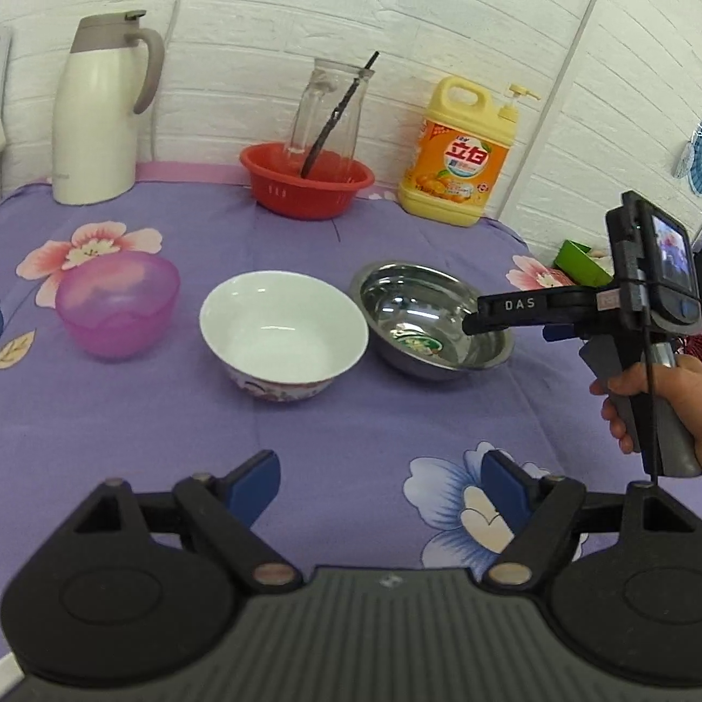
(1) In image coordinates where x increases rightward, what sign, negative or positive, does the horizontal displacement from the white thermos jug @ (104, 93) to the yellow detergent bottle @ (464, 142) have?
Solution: positive
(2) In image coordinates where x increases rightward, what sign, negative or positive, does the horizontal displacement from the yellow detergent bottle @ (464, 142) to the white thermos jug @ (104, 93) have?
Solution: negative
